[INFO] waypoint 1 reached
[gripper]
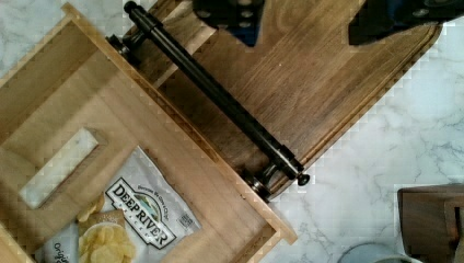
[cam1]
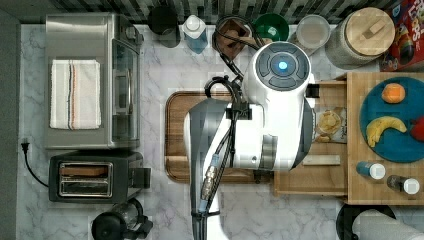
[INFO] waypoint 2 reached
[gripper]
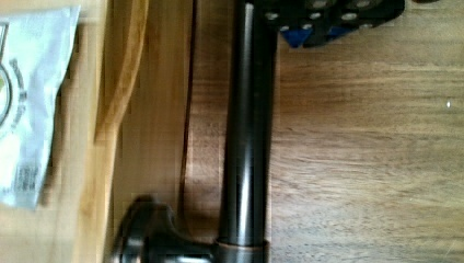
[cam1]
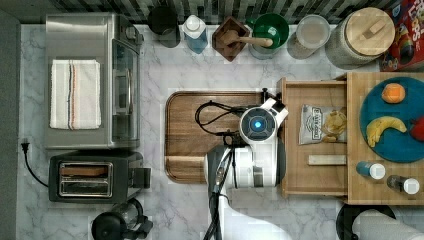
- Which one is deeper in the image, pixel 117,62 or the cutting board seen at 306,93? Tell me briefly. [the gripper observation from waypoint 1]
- It's the cutting board seen at 306,93.
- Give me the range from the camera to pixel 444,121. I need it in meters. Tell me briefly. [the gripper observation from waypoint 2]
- Approximately 0.207 m.
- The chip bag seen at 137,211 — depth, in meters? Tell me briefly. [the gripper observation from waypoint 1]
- 0.414 m.
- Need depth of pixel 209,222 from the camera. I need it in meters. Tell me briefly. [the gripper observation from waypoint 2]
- That's 0.221 m.
